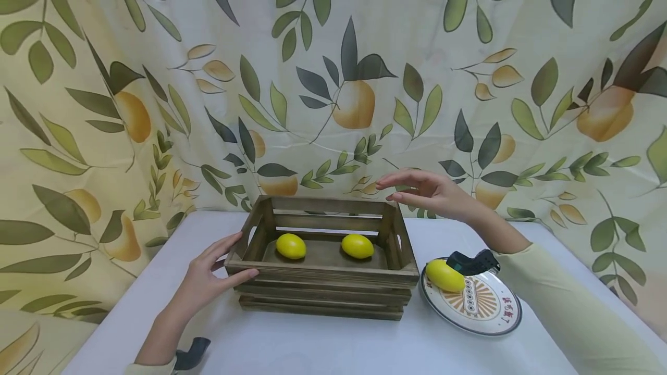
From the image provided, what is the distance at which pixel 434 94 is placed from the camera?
503 mm

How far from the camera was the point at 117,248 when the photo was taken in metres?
0.498

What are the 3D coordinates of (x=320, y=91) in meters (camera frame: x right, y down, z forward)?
(-0.004, -0.215, 0.502)

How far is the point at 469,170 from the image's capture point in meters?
0.616

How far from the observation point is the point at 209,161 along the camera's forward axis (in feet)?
2.019

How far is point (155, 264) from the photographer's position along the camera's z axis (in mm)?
549

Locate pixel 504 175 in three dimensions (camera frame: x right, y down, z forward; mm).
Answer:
(439, -34, 602)

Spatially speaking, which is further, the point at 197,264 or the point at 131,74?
the point at 131,74

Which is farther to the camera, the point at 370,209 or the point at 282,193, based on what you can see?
the point at 282,193

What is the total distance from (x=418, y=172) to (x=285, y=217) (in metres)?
0.346

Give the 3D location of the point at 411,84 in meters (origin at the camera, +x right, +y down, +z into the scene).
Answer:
(0.175, -0.227, 0.493)

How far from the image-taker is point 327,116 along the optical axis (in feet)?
1.755

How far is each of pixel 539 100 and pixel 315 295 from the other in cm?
59.2

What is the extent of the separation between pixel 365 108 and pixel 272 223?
0.359 meters

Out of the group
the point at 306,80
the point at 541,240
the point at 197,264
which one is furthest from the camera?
the point at 541,240

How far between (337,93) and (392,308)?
46.6cm

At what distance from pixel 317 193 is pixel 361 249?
20.5 centimetres

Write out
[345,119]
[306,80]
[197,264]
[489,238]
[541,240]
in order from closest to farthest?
[489,238]
[197,264]
[306,80]
[345,119]
[541,240]

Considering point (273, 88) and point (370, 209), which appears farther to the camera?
point (370, 209)

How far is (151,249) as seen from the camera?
620 millimetres

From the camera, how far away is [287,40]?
449mm

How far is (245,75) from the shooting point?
487 millimetres

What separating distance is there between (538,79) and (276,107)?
0.515m
